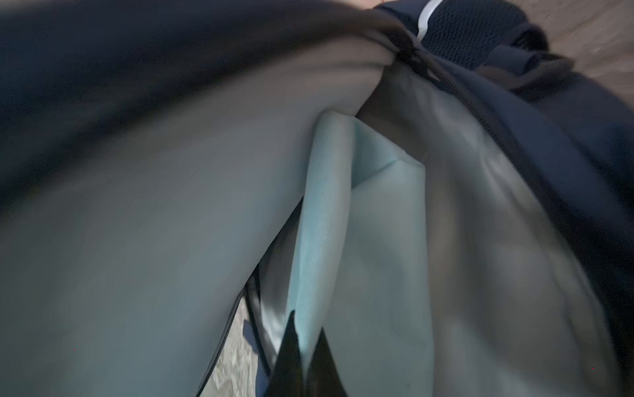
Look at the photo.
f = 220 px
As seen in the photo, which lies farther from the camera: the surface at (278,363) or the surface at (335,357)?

the surface at (335,357)

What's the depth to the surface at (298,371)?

0.063 m

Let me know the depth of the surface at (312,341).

0.073 m

